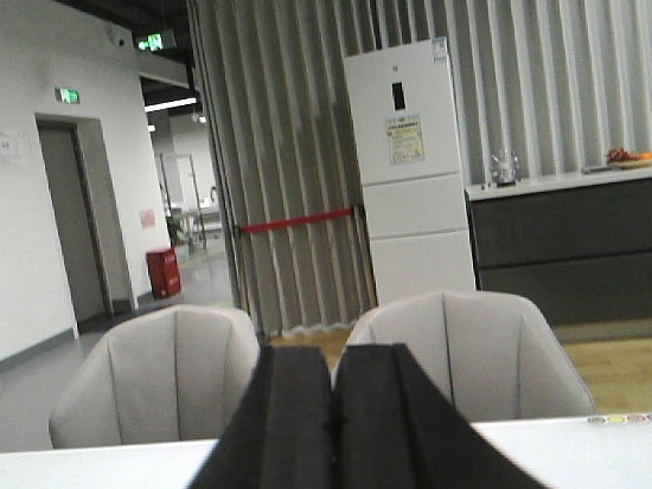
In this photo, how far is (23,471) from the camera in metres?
1.018

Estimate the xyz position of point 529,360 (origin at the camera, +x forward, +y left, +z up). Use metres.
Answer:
(1.043, -0.359, -0.205)

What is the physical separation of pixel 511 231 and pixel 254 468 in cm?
335.3

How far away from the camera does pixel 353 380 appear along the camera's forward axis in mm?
104

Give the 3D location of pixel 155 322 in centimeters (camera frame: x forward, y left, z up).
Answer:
(137.3, 39.8, -18.3)

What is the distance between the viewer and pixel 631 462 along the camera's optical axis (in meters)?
0.781

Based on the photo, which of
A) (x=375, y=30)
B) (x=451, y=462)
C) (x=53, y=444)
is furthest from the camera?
(x=375, y=30)

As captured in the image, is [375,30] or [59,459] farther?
[375,30]

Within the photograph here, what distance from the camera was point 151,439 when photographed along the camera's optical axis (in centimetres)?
131.6

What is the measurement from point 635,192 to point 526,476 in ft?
11.307

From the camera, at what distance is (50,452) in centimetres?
107.9

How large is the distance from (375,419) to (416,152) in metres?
3.185

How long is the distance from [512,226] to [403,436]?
10.938ft

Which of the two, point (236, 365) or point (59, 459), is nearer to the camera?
point (59, 459)

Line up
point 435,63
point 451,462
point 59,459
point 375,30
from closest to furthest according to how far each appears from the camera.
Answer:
point 451,462, point 59,459, point 435,63, point 375,30

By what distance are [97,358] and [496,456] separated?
137.4cm

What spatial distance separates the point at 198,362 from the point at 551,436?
30.11 inches

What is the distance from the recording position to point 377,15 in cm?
378.7

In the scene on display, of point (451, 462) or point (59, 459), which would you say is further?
point (59, 459)

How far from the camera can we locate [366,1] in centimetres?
378.6

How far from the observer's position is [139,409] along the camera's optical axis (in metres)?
1.322

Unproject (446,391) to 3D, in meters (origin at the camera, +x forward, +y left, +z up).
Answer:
(1.117, -0.228, -0.278)

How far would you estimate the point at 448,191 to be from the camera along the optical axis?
10.514ft
